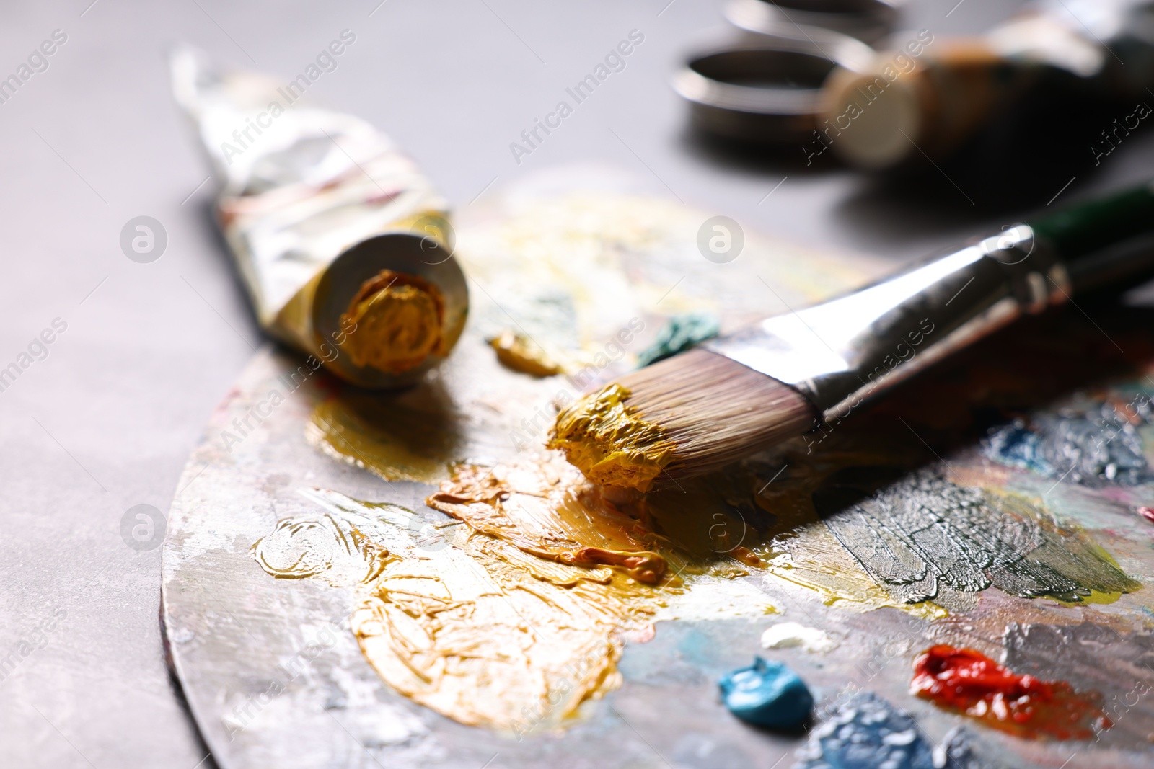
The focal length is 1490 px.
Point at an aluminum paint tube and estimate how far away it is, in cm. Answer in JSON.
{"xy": [327, 226], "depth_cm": 23.3}
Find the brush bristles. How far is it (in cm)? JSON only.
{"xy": [715, 409], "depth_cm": 19.1}
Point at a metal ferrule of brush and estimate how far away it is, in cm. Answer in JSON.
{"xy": [903, 322], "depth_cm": 21.2}
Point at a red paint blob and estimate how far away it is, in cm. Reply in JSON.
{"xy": [1005, 697], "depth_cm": 17.0}
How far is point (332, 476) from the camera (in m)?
0.197
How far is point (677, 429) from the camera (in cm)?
18.8
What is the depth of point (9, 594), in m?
0.182
